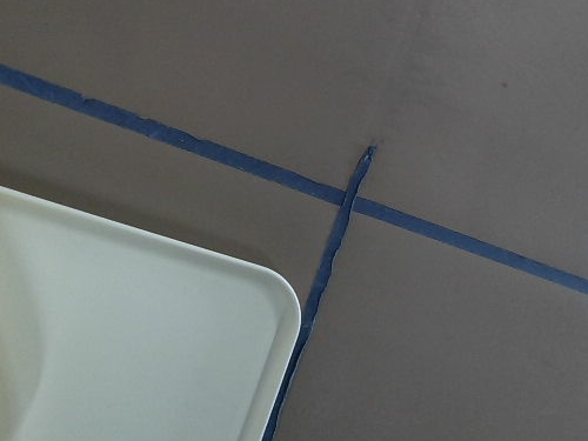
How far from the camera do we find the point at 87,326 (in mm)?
317

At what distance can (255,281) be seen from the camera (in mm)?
336

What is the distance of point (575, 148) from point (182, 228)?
0.279 m

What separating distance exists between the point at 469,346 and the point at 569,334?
0.083 m

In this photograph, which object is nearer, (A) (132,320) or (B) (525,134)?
(A) (132,320)

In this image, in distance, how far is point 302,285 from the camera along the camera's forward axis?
0.347 metres

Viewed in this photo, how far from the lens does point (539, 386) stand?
1.310ft

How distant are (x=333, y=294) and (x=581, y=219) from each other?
7.64 inches

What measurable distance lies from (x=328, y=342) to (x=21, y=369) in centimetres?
18.0

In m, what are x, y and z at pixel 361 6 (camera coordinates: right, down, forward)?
(0.042, -0.133, 0.335)

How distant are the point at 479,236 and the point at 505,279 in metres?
0.038

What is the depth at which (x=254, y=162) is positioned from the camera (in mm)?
331

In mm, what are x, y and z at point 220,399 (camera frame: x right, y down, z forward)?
(-45, 109, 340)

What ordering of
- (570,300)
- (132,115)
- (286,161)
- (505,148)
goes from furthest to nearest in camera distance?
(570,300)
(505,148)
(286,161)
(132,115)

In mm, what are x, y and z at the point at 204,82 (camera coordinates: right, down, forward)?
(-52, -80, 318)

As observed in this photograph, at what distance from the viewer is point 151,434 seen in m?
0.333

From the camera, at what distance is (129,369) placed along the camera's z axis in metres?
0.325

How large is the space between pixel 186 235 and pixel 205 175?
1.46 inches

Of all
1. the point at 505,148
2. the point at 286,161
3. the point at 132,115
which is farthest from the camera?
the point at 505,148

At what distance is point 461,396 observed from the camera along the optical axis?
384 millimetres

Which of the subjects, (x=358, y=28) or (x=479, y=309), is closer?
(x=358, y=28)

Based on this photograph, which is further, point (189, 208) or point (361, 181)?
point (361, 181)

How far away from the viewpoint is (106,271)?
0.316 meters
